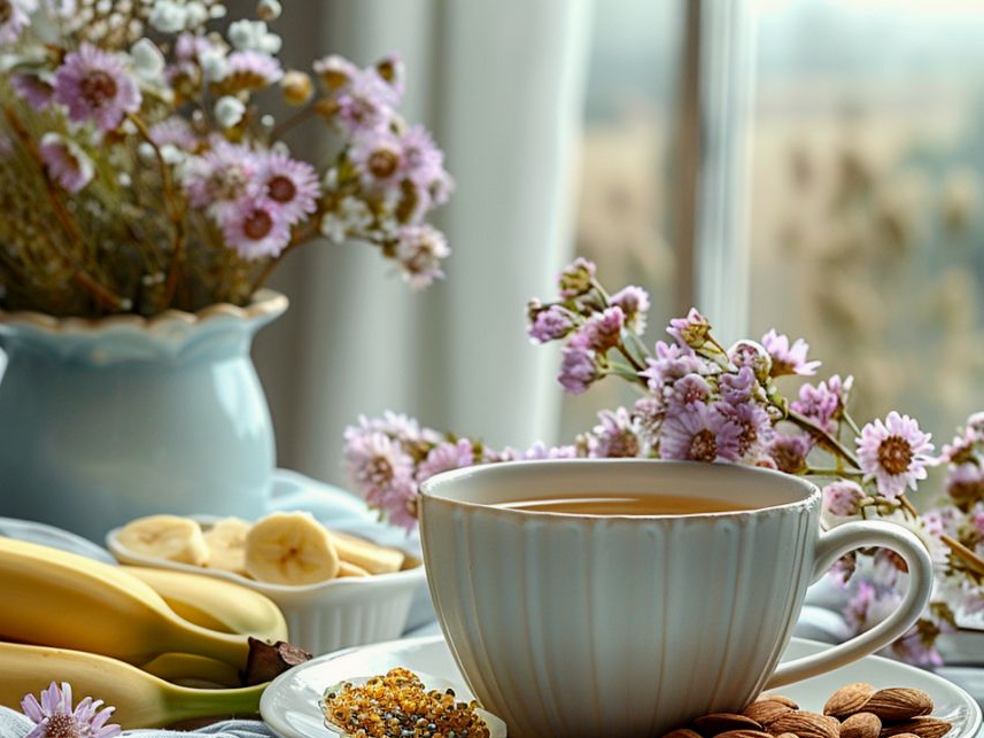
The depth of the banana seen at 16,670 is 65.4 cm.
